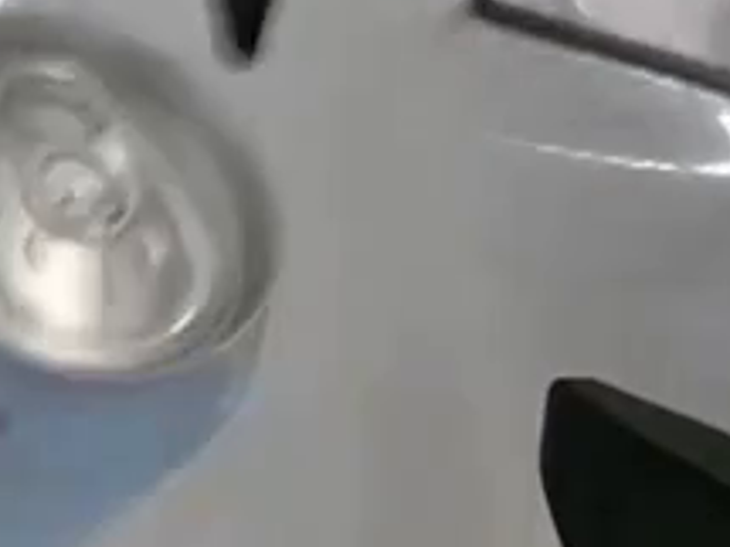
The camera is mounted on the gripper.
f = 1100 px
[request] Could you check which is nearer to the camera, the point at (280, 419) or the point at (582, 518)?
[reply] the point at (582, 518)
[request] Could you check which is nearer to the camera, the point at (331, 463) or the point at (694, 127)?
[reply] the point at (331, 463)
[request] Need depth of the point at (453, 358) from the camera.
[reply] approx. 32.5 centimeters
[request] Guess how far the point at (256, 124) is from the lens.
[reply] approx. 33.1 centimeters
[request] I'm wondering how far the point at (280, 419) is from the point at (256, 124).
[reply] approx. 9.6 centimeters
[request] How much is the distance from the point at (331, 463) to the point at (303, 378)?
[reply] approx. 2.4 centimeters
